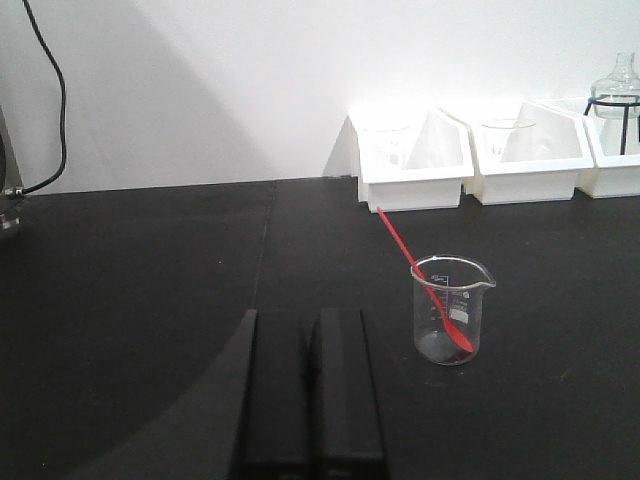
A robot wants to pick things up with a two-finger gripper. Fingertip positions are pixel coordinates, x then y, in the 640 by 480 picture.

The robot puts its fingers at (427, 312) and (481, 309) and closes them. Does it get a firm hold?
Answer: No

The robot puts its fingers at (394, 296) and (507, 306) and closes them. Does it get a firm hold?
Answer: Yes

